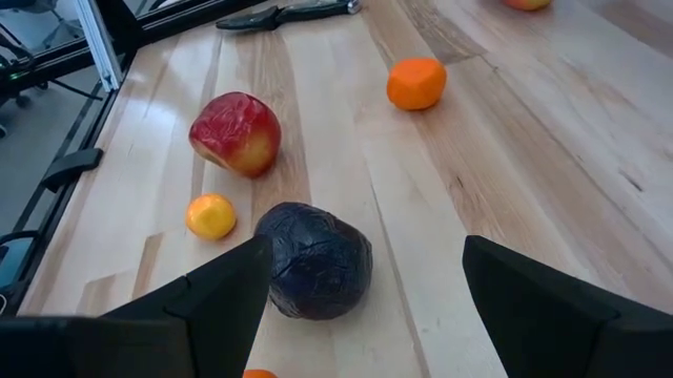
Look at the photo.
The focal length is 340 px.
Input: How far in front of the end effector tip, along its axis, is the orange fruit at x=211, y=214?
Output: 109 mm
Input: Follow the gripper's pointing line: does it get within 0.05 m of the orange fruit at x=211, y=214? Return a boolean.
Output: false
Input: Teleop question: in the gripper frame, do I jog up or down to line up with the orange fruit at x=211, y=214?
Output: down
